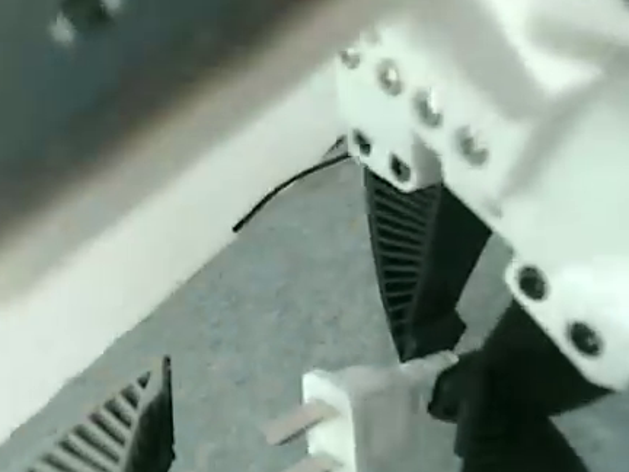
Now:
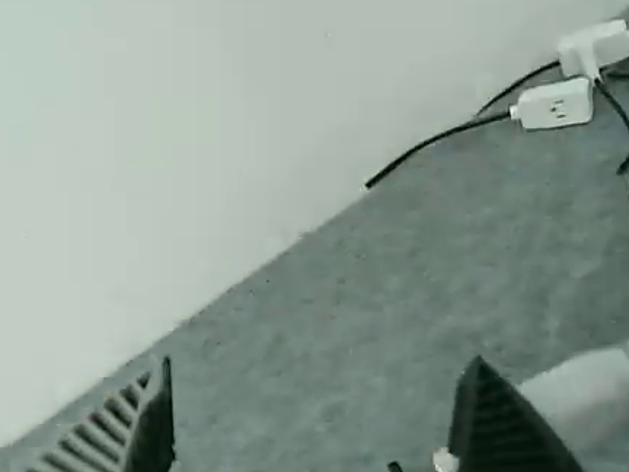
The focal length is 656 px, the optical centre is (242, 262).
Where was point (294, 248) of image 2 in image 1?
[170, 297]
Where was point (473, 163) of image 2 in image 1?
[327, 200]
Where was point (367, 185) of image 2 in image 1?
[234, 229]
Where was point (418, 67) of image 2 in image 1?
[268, 114]
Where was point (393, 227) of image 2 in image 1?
[261, 268]
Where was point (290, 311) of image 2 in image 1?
[170, 360]
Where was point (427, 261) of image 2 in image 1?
[293, 297]
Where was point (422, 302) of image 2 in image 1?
[292, 338]
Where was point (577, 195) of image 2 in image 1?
hidden
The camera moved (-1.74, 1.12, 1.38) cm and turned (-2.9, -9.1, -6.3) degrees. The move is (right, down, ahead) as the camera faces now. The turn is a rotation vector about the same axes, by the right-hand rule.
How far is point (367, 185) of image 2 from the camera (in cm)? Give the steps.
Match in image 1: (234, 229)
Lens distortion: small
With the camera's turn undone = (234, 229) rotated by (2.9, 9.1, 6.3) degrees = (344, 200)
Disparity in x = 344 - 367 = -23 px
Pixels from centre = 344 - 242 = 102 px
Depth = (focal length * move right - pixels from centre * move ahead) / disparity = (656 * (-1.74) - 102 * 1.38) / (-23) = (-1141.44 - 140.76) / (-23) = -1282.2 / (-23) = 55.7 cm
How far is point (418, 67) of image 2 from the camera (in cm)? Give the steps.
Match in image 1: (268, 114)
Lens distortion: small
With the camera's turn undone = (268, 114) rotated by (2.9, 9.1, 6.3) degrees = (393, 85)
Disparity in x = 393 - 418 = -25 px
Pixels from centre = 393 - 242 = 151 px
Depth = (focal length * move right - pixels from centre * move ahead) / disparity = (656 * (-1.74) - 151 * 1.38) / (-25) = (-1141.44 - 208.38) / (-25) = -1349.82 / (-25) = 54.0 cm
